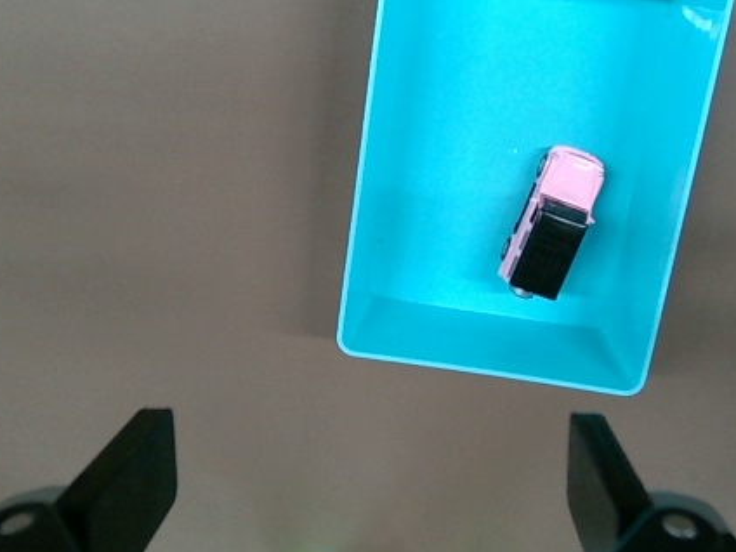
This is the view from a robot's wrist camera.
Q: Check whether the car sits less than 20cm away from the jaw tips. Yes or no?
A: no
